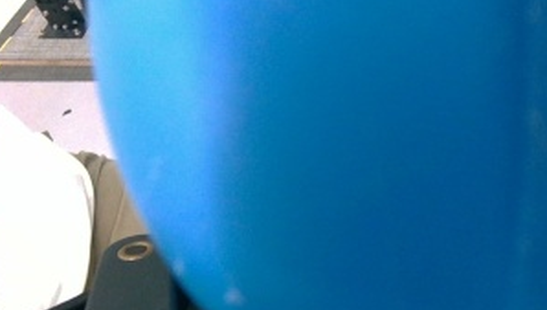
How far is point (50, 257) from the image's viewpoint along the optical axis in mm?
360

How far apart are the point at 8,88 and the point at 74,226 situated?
4.527 ft

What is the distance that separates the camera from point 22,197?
1.230ft

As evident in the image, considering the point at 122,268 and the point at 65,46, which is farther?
the point at 65,46

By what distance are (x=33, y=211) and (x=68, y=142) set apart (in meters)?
1.024

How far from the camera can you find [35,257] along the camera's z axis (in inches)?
13.98

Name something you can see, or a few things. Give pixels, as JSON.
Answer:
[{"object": "blue wall", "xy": [393, 138]}]

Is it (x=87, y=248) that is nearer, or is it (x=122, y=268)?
(x=122, y=268)

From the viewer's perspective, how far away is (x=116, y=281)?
0.076 m

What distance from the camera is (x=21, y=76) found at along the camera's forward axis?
152.8 cm

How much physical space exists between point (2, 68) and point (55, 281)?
5.000 feet

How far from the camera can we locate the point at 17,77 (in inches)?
60.17

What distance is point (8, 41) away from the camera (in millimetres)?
1649

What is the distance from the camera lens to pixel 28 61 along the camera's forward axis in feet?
5.093

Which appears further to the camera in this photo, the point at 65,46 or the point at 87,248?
the point at 65,46

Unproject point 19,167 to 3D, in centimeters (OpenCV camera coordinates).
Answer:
(-23.4, 1.2, 38.7)

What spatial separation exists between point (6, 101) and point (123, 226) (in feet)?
4.294

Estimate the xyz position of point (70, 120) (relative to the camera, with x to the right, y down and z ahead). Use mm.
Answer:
(-661, -114, 1361)
